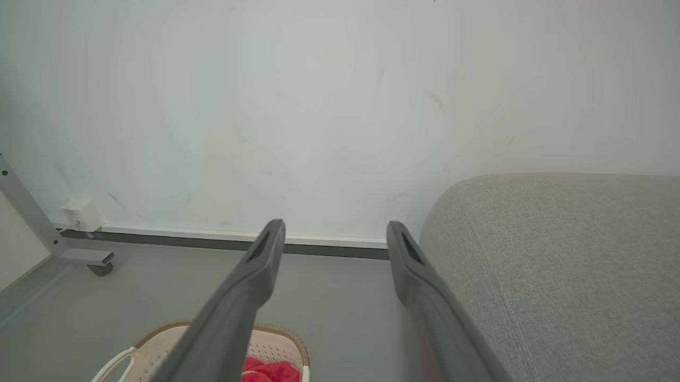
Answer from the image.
Prompt: Distance, the point at 290,254 to the point at 190,128 in centimetres?
Response: Just about 42.8 cm.

Prompt: What distance separates the point at 377,339 from the point at 80,64 in centimetres?
Response: I'd say 92.1 cm.

Prompt: What's the spatial distance between the point at 349,250 and the point at 127,198 in centimetres?
Response: roughly 69.6 cm

